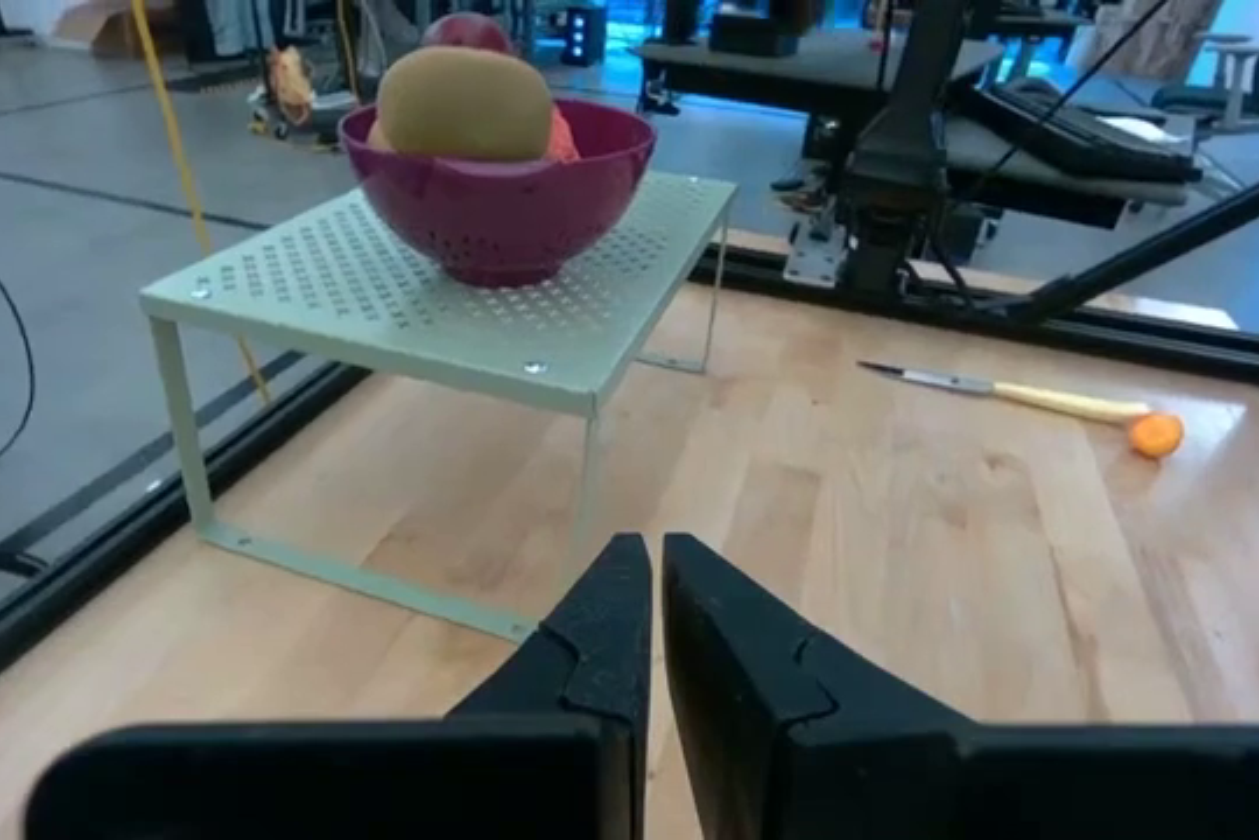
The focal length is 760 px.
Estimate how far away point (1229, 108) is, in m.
3.723
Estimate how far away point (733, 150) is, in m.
3.736
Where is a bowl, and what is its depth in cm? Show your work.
Position in the image: (497, 220)
Edge pixels: (366, 198), (634, 191)
Span in the image = √((634 − 366)² + (198 − 191)²) = 268 px
Real span ≈ 12.0 cm
Depth = focal length × real span ÷ span in the image = 760 × 12.0 ÷ 268 = 34.0 cm
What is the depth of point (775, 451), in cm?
53.5
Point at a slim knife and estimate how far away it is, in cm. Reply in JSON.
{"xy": [1082, 407], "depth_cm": 58.7}
